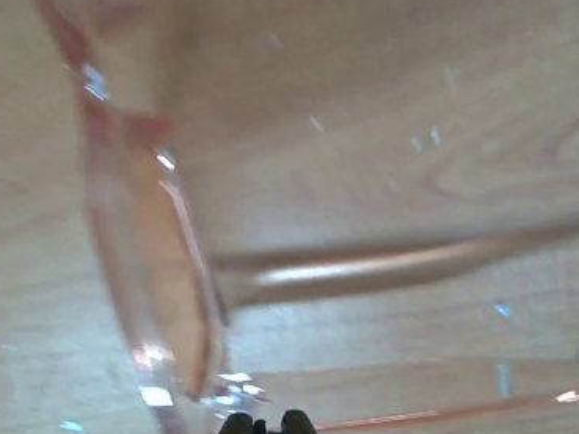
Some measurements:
what depth is pixel <134, 24> at
A. 121 millimeters B. 75 millimeters C. 46 millimeters D. 195 millimeters
Answer: A.
For my depth test, please say which of pixel <82, 101> and pixel <507, 367> is the farther object.
A. pixel <507, 367> B. pixel <82, 101>
Answer: A.
Give me the depth of pixel <22, 193>.
A. 289 millimeters B. 135 millimeters
Answer: B.
